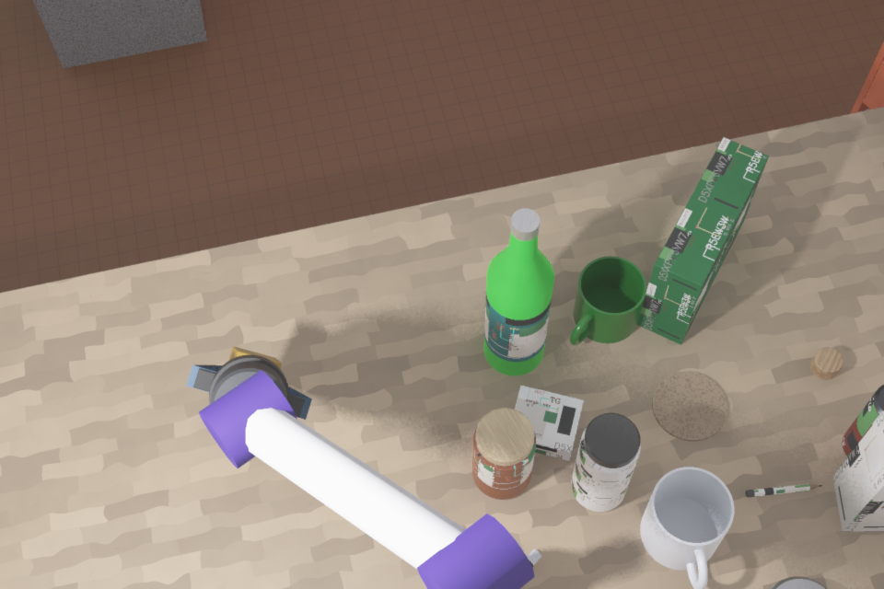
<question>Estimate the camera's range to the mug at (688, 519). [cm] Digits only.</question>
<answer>140</answer>
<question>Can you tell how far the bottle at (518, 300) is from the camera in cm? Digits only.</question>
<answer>133</answer>
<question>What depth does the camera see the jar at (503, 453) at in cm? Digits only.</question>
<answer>132</answer>
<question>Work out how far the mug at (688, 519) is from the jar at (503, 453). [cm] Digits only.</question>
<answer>25</answer>
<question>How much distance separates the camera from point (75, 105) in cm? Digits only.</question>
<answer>286</answer>
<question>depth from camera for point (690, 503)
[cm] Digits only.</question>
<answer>141</answer>
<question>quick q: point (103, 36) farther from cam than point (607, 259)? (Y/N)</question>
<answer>Y</answer>
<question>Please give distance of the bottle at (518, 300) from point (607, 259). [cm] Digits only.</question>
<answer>21</answer>
